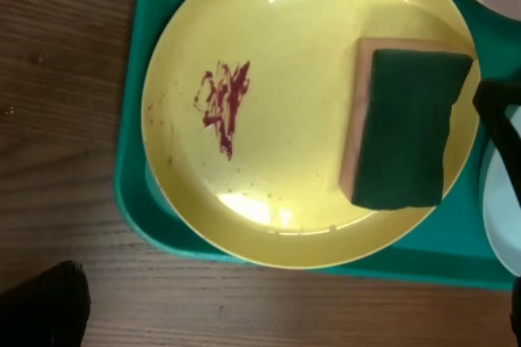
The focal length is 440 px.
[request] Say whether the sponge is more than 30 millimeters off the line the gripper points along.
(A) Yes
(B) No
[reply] A
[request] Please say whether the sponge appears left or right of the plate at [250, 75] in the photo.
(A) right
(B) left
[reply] A
